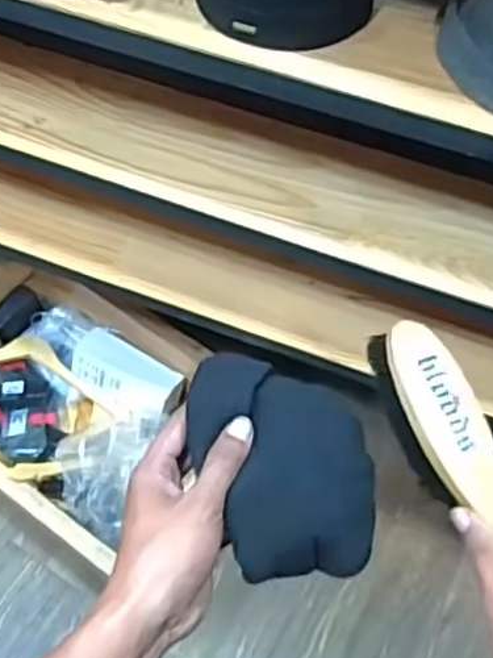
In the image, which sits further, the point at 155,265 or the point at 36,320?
the point at 36,320

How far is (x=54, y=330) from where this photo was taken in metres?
1.609

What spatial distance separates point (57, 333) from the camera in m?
1.608

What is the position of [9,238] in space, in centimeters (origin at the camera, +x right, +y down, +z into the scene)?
(-36.4, -13.9, 116.4)

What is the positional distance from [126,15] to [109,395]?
36.00 inches

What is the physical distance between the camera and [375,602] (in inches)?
59.19

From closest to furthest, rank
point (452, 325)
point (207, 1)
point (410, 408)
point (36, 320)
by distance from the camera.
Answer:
point (410, 408) → point (207, 1) → point (452, 325) → point (36, 320)

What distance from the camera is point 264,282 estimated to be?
117.5cm

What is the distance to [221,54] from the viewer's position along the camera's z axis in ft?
2.330

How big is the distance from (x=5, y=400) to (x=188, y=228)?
1.904 ft

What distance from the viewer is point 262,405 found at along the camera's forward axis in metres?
0.492

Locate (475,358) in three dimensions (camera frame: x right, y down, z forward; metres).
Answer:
(0.330, 0.042, 1.100)

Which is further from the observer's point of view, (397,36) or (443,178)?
(443,178)

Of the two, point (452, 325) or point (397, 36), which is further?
point (452, 325)

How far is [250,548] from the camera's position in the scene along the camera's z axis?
18.51 inches

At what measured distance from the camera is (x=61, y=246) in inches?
47.07

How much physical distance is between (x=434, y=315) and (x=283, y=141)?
0.336 m

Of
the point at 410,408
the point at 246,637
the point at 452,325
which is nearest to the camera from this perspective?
the point at 410,408

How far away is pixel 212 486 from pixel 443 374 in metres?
0.172

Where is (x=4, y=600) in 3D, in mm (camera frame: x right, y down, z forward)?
(-470, 527, 1484)

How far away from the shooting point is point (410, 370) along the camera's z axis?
507 mm

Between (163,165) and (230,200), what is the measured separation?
103mm

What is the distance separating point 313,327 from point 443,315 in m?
0.195
